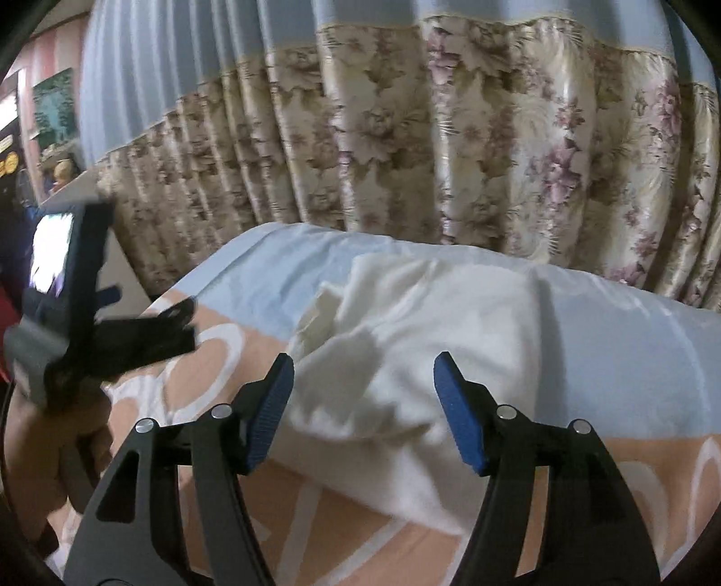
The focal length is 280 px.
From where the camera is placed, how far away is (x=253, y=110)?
557mm

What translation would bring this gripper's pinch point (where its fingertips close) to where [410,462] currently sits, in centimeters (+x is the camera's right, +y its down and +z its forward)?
(3.1, 7.7, 2.5)

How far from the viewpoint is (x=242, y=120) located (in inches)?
23.06

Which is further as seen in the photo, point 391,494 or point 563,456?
point 391,494

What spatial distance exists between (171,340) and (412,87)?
61.9 cm

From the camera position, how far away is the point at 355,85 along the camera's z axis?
435mm

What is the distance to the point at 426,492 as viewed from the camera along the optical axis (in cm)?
13.8

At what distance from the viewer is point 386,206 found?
617 mm

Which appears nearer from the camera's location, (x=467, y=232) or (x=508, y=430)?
(x=508, y=430)

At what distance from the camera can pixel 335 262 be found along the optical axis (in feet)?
1.29

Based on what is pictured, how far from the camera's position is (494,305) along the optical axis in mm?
224

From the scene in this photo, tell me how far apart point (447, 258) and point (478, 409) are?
0.31 meters

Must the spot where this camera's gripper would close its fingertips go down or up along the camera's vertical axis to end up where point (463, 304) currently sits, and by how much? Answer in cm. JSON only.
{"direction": "up", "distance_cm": 2.2}

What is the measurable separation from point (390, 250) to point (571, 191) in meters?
0.34

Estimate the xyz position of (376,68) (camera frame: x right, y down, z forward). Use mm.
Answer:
(31, -444, 432)

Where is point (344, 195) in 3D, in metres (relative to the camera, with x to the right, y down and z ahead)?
(-0.036, -0.205, 0.591)

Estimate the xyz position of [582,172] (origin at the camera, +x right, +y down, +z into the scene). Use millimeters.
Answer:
(371, -194, 325)

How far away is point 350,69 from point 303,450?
58.9 cm

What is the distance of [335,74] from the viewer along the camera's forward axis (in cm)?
41.5

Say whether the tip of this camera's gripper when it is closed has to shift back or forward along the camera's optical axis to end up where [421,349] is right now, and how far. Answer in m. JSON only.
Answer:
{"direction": "forward", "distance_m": 0.071}

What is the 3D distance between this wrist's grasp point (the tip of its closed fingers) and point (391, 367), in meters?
0.07

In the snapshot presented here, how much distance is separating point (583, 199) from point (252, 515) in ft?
2.02

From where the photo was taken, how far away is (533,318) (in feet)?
0.69

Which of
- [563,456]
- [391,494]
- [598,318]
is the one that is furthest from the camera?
[598,318]

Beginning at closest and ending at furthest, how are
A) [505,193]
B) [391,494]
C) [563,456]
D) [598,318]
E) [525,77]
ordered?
[563,456], [391,494], [598,318], [525,77], [505,193]

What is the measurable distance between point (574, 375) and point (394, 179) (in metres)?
0.54

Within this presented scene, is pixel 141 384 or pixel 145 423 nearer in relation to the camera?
pixel 145 423
